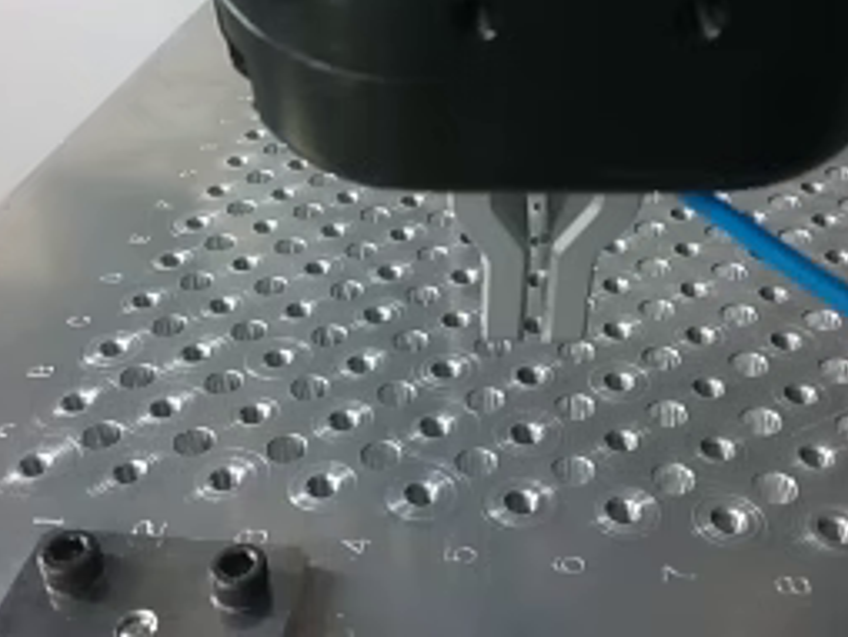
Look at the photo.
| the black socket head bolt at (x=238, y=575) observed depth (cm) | 17.9 |
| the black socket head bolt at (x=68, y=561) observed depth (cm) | 17.6 |
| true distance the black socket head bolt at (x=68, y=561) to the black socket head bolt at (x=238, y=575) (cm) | 2.9 |
